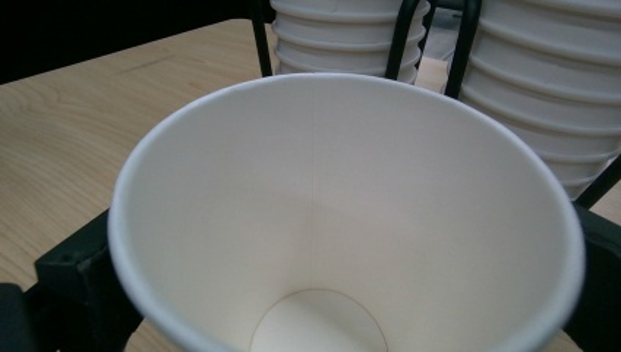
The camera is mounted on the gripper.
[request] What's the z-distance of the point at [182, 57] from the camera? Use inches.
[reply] 16.6 in.
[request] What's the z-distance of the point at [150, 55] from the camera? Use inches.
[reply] 16.8 in.
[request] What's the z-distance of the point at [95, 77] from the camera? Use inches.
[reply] 14.5 in.
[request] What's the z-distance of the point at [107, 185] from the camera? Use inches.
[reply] 8.8 in.
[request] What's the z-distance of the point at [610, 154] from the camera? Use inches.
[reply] 5.3 in.
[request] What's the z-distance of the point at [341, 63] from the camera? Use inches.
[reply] 6.3 in.
